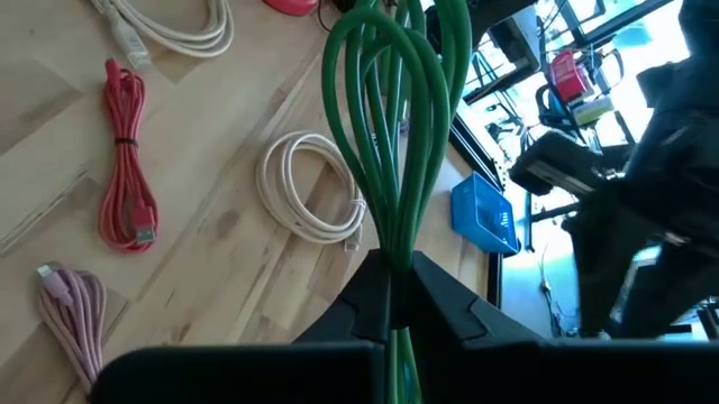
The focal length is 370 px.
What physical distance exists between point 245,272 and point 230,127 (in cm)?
15.7

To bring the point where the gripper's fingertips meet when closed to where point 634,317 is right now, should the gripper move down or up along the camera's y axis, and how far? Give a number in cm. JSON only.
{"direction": "down", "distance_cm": 4.8}

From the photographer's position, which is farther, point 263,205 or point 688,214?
point 263,205

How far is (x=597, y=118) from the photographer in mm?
2244

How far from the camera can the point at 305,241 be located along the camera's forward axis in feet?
1.368

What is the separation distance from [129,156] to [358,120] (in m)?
0.273

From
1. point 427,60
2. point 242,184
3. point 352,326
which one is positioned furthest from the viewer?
point 242,184

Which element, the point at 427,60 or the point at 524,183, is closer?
the point at 427,60

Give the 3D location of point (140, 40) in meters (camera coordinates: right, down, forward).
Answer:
(-0.217, -0.157, 0.347)

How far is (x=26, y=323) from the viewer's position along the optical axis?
23.3 cm

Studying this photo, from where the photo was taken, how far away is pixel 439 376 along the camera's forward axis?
68mm

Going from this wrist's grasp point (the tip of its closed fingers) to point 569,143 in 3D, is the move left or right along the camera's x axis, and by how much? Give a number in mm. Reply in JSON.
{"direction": "right", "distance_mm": 111}

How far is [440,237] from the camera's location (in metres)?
0.627

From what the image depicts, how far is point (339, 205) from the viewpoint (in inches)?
18.71

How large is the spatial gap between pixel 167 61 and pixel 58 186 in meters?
0.164

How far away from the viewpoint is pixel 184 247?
31.9 cm

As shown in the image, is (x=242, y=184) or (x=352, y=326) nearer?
(x=352, y=326)

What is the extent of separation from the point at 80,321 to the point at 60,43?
226 mm

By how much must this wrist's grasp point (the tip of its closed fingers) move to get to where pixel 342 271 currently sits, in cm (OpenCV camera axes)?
(-3.9, 6.4, 33.3)

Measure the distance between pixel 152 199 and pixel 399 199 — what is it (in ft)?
0.873

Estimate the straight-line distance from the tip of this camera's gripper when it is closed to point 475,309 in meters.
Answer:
0.042

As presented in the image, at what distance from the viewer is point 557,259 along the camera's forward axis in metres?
3.580

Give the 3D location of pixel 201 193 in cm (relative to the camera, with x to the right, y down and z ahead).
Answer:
(-15.6, -0.9, 34.5)

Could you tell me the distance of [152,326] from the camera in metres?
0.283

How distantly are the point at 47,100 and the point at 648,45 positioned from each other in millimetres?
3826

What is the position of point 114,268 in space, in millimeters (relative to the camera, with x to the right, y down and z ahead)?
(-193, 50, 276)

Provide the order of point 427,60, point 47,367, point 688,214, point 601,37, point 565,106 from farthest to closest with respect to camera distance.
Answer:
1. point 601,37
2. point 565,106
3. point 47,367
4. point 688,214
5. point 427,60
